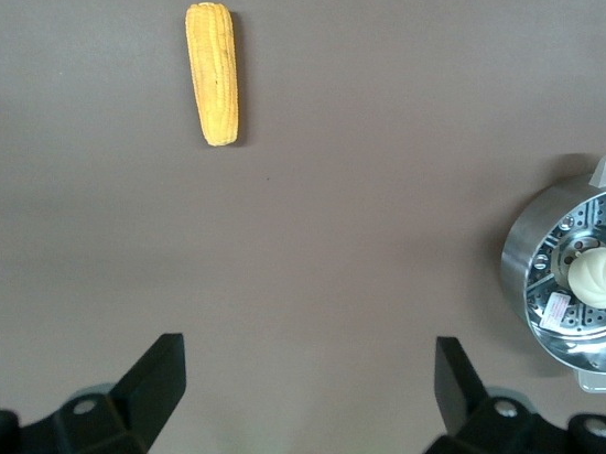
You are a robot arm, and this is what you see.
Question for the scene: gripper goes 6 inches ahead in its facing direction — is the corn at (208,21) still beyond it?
yes
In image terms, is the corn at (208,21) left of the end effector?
yes
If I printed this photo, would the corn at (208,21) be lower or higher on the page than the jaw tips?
higher
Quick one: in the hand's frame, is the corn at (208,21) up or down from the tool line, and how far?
up by 8.2 inches
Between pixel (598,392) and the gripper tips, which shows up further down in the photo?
pixel (598,392)
